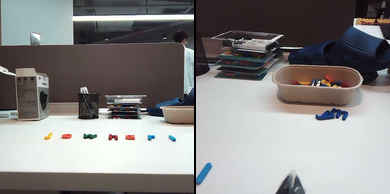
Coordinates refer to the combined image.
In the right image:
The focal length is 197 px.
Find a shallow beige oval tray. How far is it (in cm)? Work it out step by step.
Location: (317, 94)
Edge pixels: (273, 82), (360, 86)
Apparent size = √((360 - 273)² + (86 - 82)²) = 87 px
True size ≈ 17.2 cm
Depth = focal length · true size / apparent size = 197 · 17.2 / 87 = 38.9 cm
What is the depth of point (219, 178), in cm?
26.2
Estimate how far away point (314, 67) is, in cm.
47.7
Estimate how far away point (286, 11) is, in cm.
63.1
